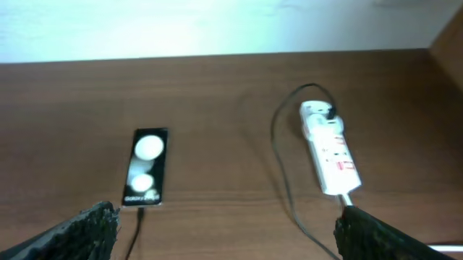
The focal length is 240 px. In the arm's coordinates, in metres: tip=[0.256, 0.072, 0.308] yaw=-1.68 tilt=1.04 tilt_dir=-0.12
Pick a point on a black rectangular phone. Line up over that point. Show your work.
Black rectangular phone: at (147, 163)
Going straight down, the gripper lands: below the image
Error right in the image ≈ -0.158 m
Error up in the image ≈ 0.179 m
Image right, in the arm's axes = (cos(yaw), sin(yaw)) = (cos(-1.68), sin(-1.68)) = (-0.109, -0.994)
Image up, in the arm's axes = (-sin(yaw), cos(yaw)) = (0.994, -0.109)
Move = error right * image right + error up * image up = -0.158 * (-0.109, -0.994) + 0.179 * (0.994, -0.109) = (0.195, 0.138) m
Target = tip + move = (0.256, 0.072) + (0.195, 0.138) = (0.451, 0.210) m
Length of the move = sqrt(0.195^2 + 0.138^2) = 0.239 m
Already lined up (within 0.02 m)? 0.239 >= 0.02, so no
